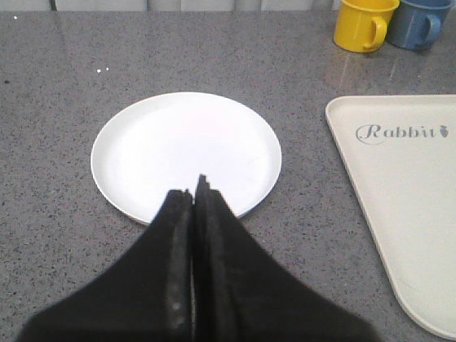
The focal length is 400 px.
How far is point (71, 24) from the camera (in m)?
0.637
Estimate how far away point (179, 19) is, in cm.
65.1
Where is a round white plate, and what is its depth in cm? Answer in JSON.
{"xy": [172, 138], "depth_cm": 43.3}
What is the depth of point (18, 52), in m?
0.571
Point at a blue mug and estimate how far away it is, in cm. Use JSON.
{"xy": [415, 25], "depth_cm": 54.0}
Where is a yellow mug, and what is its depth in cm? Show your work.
Position in the image: (368, 7)
Edges: (338, 15), (388, 23)
Size in pixels = sqrt((388 - 338)^2 + (23 - 15)^2) = 51 px
Physical size: about 6.7 cm
Depth = focal length * physical size / size in pixels = 400 * 6.7 / 51 = 52.5 cm
